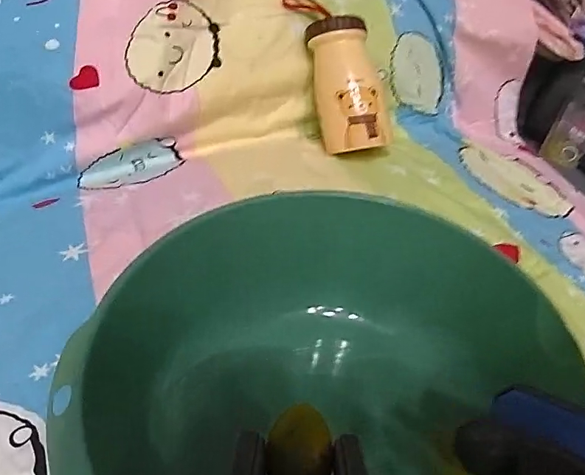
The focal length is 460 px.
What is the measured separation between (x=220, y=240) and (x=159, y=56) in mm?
255

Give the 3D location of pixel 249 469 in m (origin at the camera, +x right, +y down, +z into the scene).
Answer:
(-0.010, 0.052, 0.092)

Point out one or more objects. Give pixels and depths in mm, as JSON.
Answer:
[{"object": "green fruit", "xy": [299, 469], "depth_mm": 103}, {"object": "green bowl", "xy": [184, 369], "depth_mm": 217}]

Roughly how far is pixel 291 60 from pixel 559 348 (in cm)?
37.8

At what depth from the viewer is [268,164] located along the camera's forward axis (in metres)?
0.424

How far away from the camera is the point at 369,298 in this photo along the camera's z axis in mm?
251

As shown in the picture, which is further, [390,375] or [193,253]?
[390,375]

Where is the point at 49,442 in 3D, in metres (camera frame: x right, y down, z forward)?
(-0.087, 0.068, 0.131)

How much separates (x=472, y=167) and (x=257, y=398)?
0.393m

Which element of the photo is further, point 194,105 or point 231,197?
point 194,105

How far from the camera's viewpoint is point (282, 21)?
1.437 feet

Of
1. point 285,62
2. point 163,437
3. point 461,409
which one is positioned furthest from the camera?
point 285,62

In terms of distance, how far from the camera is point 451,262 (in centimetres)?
22.6

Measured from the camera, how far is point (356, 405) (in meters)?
0.226

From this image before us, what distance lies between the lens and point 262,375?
23.1 cm

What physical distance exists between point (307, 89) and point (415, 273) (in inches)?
11.63

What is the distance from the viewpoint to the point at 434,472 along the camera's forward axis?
0.195 m

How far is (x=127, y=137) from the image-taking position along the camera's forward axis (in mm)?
405
